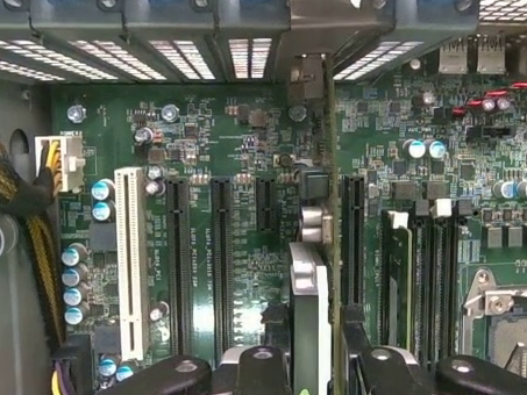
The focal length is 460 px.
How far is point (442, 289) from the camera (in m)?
0.225
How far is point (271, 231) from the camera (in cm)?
21.9
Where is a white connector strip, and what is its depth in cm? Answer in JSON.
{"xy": [129, 178], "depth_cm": 19.8}
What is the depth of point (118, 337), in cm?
21.2
